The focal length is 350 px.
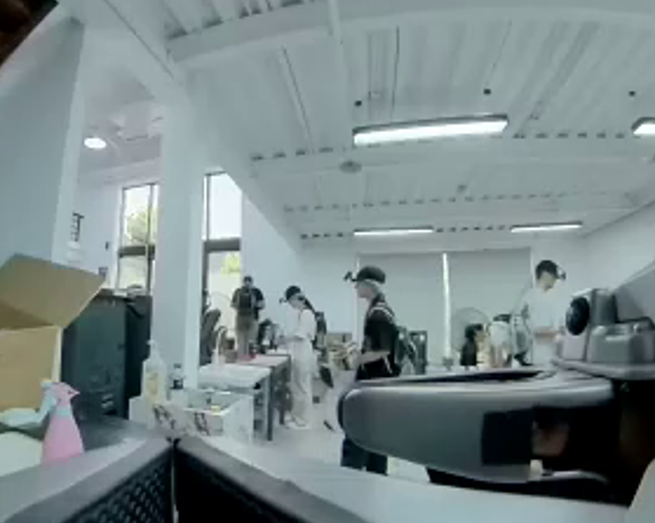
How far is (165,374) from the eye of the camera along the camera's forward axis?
4.482ft

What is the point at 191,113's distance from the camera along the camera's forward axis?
206.6cm

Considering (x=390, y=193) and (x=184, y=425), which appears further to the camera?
(x=390, y=193)

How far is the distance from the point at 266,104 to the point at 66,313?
92.98 inches

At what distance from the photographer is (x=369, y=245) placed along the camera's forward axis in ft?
18.243

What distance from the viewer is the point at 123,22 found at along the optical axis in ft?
4.427

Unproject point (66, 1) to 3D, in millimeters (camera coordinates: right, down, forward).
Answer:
(-1050, -1256, 1104)

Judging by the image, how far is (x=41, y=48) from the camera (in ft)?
4.199

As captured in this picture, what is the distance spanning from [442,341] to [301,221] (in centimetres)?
300.8

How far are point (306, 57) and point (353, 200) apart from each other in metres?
2.918

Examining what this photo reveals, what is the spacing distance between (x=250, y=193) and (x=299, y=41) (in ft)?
6.603

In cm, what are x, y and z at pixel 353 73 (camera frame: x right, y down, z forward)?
(25.1, -130.7, 248.1)

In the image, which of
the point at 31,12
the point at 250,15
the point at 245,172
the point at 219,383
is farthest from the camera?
the point at 245,172

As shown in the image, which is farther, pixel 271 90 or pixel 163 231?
pixel 271 90

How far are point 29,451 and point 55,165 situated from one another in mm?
1176

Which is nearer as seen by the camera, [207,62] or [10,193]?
[10,193]

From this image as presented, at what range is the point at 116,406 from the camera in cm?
154.4

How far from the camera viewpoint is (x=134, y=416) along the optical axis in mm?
1252

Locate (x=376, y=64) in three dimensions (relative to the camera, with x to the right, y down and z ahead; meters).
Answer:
(0.409, -1.322, 2.403)

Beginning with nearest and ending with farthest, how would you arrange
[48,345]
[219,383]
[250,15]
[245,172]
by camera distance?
[48,345], [250,15], [219,383], [245,172]

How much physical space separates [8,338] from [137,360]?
4.326ft

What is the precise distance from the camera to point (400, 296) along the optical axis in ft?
19.670

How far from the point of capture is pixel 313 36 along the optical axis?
1825mm
